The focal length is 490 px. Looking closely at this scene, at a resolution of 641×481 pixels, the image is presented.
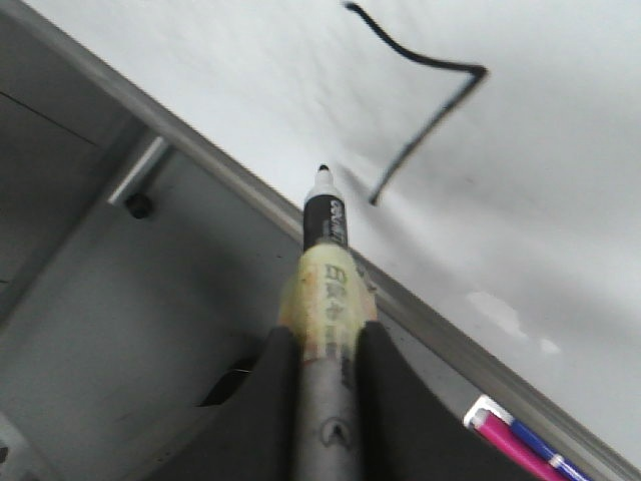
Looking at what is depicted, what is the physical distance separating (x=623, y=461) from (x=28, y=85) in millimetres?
1130

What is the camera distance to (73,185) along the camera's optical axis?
126.0 cm

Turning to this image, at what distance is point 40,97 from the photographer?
102.5 cm

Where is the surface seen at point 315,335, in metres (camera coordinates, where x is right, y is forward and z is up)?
(-0.002, 0.113, -0.024)

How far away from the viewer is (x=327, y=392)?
98 mm

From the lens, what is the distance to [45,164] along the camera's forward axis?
116.0 cm

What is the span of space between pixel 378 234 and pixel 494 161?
0.068m

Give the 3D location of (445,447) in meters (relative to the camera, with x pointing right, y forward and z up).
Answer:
(0.016, 0.067, -0.030)

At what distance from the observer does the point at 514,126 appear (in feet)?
0.499

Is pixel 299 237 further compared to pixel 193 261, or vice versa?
pixel 193 261

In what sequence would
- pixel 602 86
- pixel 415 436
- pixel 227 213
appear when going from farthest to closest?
pixel 227 213
pixel 602 86
pixel 415 436

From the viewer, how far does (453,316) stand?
8.32 inches

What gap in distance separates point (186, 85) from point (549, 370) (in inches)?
8.37

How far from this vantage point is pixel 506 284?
18.4 centimetres

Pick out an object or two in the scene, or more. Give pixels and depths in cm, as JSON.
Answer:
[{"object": "marker", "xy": [326, 270], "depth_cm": 13.1}]

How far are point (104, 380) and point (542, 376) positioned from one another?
1258mm

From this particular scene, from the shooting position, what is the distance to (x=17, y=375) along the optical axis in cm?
131.0

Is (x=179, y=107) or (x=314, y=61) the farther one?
(x=179, y=107)
